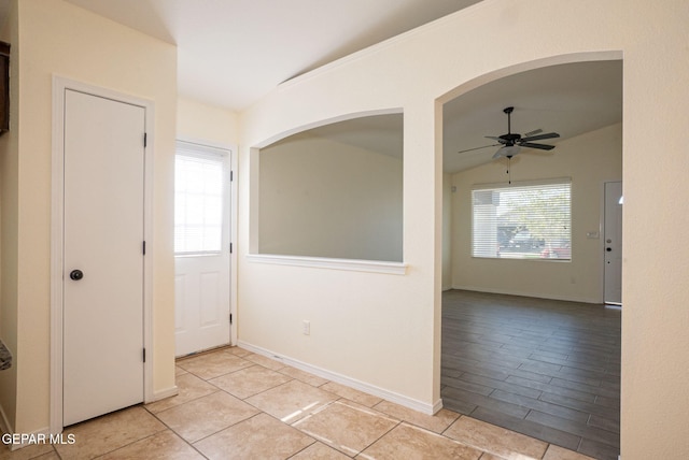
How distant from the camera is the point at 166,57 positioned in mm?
2771

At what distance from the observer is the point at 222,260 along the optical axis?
3.97 meters

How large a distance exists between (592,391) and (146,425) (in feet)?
11.0

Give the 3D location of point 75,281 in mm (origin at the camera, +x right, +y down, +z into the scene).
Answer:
(-1781, 339, 2354)

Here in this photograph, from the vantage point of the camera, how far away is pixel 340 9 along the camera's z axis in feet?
8.17

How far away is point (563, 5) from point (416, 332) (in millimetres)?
2171

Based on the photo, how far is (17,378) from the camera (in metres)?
2.14

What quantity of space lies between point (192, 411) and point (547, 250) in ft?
22.6

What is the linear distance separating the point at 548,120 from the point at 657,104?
439 cm

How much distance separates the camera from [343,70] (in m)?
3.00

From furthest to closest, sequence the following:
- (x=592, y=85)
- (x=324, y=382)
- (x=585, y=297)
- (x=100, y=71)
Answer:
(x=585, y=297) > (x=592, y=85) > (x=324, y=382) > (x=100, y=71)

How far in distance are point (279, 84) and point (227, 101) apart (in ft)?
2.18

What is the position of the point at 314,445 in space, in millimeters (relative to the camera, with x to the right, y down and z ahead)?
(-177, 1293, 2127)

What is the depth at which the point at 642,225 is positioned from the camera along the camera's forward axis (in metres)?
1.74

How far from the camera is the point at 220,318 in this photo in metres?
3.96

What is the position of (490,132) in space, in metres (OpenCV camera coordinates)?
(2.39, -1.59, 5.81)

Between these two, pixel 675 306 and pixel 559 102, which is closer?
pixel 675 306

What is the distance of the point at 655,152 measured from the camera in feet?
5.59

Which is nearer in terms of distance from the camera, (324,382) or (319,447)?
(319,447)

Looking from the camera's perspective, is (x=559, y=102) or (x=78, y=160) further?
(x=559, y=102)

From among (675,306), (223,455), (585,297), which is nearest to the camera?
(675,306)

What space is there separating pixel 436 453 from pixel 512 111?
4446mm

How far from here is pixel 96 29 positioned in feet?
7.99
